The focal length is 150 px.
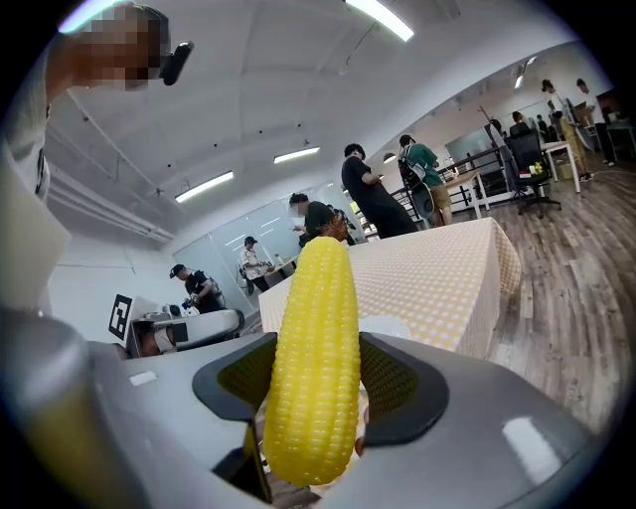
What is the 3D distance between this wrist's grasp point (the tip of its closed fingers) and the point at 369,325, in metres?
0.225

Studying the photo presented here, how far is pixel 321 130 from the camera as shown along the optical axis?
3476mm

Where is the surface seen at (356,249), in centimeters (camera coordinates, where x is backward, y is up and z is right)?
(-99.3, 5.3, 26.4)

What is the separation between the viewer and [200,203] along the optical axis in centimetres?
305.8

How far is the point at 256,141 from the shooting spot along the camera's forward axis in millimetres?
2724

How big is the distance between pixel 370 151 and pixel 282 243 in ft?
10.931

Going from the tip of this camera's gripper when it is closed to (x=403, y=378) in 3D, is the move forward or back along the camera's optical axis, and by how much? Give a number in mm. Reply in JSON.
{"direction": "back", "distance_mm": 57}

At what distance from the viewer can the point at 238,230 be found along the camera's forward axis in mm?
3467

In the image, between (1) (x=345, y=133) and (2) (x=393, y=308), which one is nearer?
(2) (x=393, y=308)

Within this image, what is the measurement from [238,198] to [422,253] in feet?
13.556

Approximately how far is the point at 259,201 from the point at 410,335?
4.205 metres

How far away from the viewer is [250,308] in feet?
11.326

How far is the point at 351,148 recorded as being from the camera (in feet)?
4.817

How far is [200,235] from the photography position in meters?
3.068

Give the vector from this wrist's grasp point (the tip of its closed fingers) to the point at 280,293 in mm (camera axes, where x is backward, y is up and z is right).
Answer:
(-771, -170, -212)

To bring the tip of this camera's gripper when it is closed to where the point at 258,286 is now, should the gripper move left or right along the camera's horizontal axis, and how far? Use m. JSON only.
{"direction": "left", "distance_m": 1.302}

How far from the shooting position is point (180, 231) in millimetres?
2849

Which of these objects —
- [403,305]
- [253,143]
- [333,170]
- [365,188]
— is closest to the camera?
[403,305]

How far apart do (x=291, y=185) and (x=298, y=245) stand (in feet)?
5.805

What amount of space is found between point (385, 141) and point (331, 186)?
7.154 feet

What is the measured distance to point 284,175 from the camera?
3.999m

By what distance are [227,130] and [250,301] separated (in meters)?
3.808

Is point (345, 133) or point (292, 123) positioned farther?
point (345, 133)

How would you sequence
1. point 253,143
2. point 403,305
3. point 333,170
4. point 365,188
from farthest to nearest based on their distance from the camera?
point 333,170 → point 253,143 → point 365,188 → point 403,305

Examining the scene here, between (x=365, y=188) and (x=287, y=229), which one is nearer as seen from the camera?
(x=365, y=188)

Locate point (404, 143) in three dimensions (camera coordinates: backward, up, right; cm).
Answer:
(-153.3, 149.2, 115.6)

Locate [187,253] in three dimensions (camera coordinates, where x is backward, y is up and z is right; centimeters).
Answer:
(-291.9, 9.2, -308.5)
